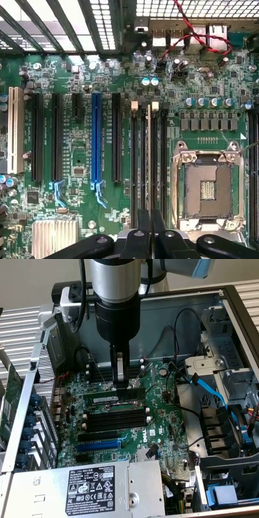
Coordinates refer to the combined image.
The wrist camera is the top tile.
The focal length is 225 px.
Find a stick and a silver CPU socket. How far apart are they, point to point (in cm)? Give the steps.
Stick: pixel (149, 158), depth ≈ 22.8 cm
Silver CPU socket: pixel (209, 187), depth ≈ 23.5 cm
Gap across the image ≈ 7.2 cm
Depth gap = 23.5 - 22.8 = 0.7 cm
Distance = sqrt(gap across the image^2 + depth gap^2) = sqrt(7.2^2 + 0.7^2) = 7.2 cm
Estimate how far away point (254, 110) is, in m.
0.224
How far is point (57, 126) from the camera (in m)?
0.233
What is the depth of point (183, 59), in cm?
23.9
